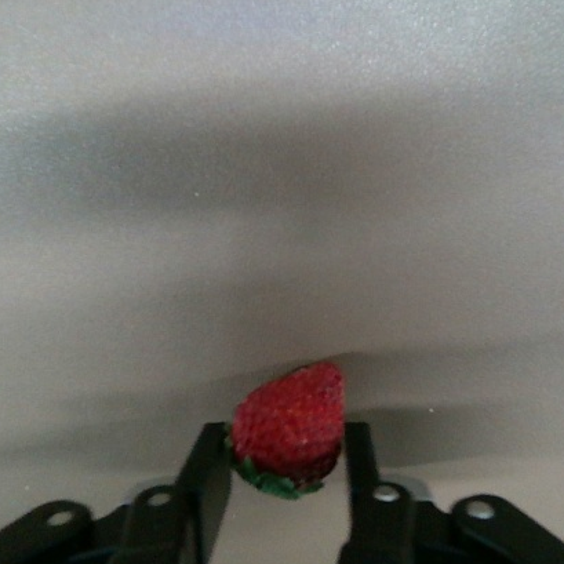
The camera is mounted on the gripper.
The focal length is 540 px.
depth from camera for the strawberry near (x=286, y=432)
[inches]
About 5.3 in.
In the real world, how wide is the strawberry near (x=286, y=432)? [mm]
About 30 mm.
